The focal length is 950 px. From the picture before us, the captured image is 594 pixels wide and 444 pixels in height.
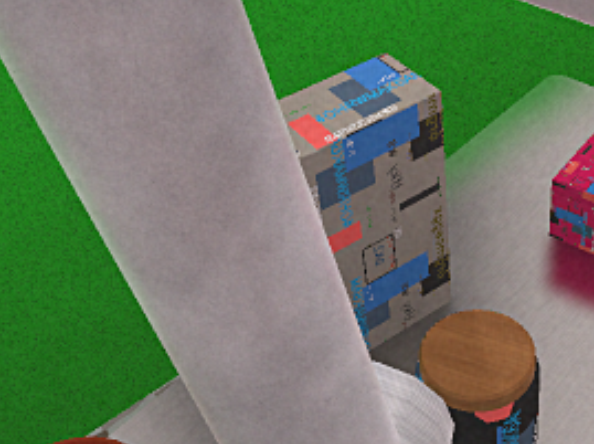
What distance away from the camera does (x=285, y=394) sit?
1.127 ft

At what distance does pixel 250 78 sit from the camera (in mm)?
285

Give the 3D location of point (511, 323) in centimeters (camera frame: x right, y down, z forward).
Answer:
(13.9, 6.6, 60.7)

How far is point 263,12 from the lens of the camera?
1088mm

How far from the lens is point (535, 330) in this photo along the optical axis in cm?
72.8

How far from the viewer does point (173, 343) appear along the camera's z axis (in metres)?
0.34

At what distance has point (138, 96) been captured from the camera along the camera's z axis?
0.27 m

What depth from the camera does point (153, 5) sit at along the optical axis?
25.4cm

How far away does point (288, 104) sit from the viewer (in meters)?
0.64

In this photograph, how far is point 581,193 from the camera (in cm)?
74.5
